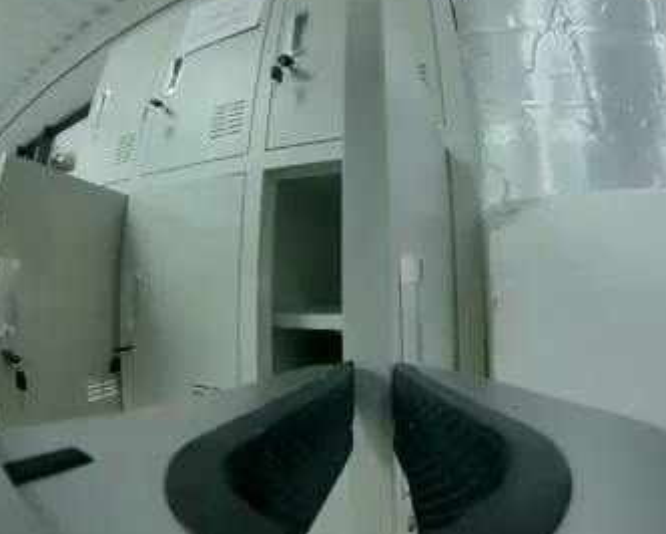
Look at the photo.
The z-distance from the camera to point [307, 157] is 40.1 cm.
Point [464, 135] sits 32.5 cm from the camera.
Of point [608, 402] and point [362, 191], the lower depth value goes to point [362, 191].
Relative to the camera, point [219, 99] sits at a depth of 47.5 cm.
